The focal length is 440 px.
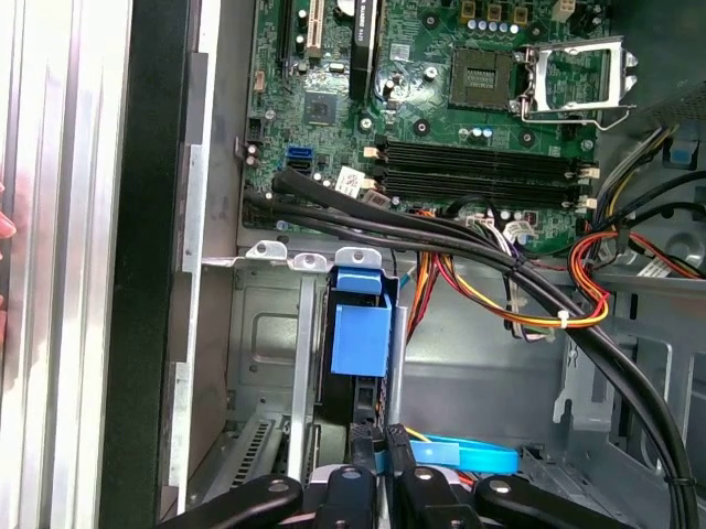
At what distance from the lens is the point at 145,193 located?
14.4cm

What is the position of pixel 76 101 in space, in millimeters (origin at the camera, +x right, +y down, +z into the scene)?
(-201, -122, 314)

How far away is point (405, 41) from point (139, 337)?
0.869ft

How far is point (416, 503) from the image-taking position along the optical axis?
0.315 feet

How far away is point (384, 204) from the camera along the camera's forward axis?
0.795ft

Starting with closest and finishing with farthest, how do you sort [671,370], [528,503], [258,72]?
[528,503] → [671,370] → [258,72]

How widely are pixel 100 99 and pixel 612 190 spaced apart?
37.1 centimetres

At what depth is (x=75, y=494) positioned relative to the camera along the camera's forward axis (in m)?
0.32

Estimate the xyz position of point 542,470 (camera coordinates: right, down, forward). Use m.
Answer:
(0.129, 0.137, 0.295)

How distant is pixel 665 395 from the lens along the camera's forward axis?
0.23 metres

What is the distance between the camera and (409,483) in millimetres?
107

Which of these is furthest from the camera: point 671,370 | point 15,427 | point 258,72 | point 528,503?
point 15,427

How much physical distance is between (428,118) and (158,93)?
204 millimetres

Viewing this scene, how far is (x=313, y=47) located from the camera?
11.32 inches

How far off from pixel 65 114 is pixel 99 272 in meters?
0.12

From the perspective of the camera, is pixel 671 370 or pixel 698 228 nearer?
pixel 671 370

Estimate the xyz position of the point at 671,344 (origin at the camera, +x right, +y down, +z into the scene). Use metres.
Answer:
(0.167, 0.039, 0.226)

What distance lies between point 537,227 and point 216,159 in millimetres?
219

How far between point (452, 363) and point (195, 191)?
0.24 m

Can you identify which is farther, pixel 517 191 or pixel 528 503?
pixel 517 191

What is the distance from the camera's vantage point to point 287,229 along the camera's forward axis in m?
0.30

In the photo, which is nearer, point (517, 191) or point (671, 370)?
point (671, 370)

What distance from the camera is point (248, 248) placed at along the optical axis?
0.31m
